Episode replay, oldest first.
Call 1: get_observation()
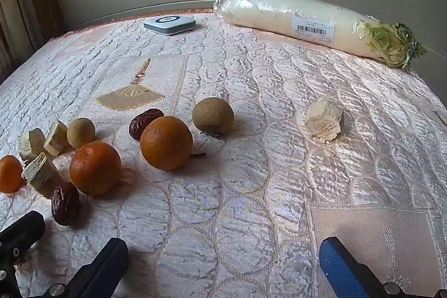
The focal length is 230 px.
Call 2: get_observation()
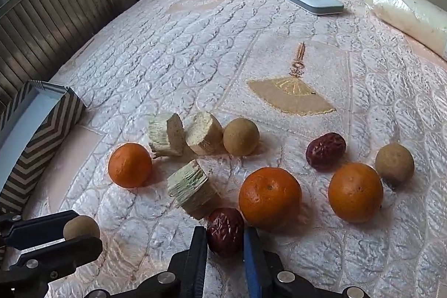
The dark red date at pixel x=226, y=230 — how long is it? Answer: 2.8 cm.
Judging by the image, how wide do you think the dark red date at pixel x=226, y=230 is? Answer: 1.9 cm.
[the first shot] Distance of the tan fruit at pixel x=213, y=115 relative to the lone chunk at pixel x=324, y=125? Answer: 7.9 cm.
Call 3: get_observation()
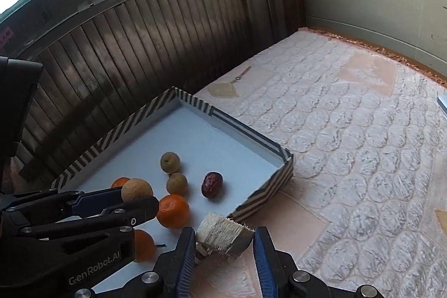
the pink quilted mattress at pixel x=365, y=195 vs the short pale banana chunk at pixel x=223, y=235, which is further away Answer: The pink quilted mattress.
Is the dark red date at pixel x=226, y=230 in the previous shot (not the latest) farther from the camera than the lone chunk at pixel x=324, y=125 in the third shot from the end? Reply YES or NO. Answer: NO.
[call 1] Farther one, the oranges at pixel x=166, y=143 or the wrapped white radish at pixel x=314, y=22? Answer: The wrapped white radish.
